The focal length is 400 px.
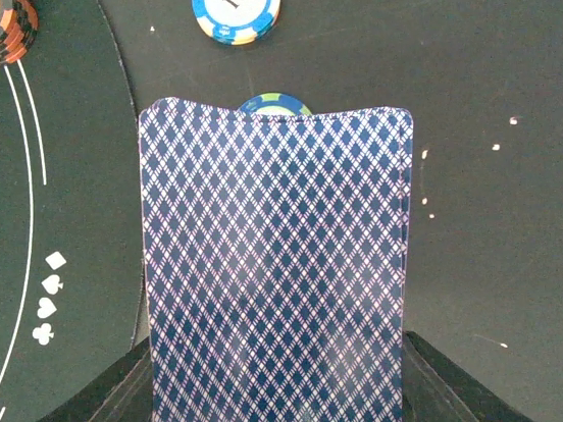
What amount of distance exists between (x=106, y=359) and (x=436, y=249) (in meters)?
0.15

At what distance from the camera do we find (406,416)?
0.08 m

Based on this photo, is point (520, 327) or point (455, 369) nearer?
point (455, 369)

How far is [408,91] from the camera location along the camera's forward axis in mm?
176

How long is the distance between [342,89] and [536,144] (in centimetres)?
8.6

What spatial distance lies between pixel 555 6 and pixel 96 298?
238 millimetres

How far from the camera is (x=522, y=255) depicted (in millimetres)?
168

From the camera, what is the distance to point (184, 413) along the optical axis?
0.08 meters

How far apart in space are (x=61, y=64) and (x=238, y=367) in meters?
0.17

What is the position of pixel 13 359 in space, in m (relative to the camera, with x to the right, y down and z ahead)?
(-0.117, 0.065, 0.169)

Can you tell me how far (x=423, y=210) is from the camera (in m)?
0.17

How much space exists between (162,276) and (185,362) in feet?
0.06

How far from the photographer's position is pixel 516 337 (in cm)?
16.4

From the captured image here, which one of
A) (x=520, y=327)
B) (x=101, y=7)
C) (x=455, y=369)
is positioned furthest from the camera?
(x=101, y=7)

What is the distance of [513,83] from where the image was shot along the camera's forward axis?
6.90 inches

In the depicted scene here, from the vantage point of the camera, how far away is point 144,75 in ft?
0.59

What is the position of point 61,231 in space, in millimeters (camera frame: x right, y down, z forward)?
(-98, 9, 174)

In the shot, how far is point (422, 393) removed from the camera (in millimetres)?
75

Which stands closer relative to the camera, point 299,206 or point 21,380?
point 299,206

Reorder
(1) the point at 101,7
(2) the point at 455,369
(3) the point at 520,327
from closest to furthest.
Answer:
(2) the point at 455,369 → (3) the point at 520,327 → (1) the point at 101,7

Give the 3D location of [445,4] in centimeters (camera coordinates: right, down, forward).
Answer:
(7.3, -9.2, 18.0)

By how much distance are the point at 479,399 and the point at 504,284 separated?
0.12 meters

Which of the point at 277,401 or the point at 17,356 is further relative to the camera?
the point at 17,356
